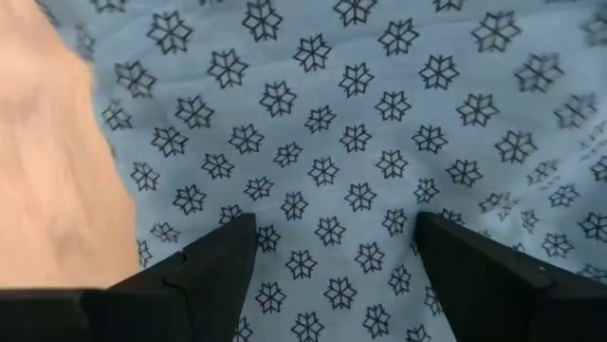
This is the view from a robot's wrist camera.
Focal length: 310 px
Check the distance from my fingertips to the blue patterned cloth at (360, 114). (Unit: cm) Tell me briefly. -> It measures 4.1 cm.
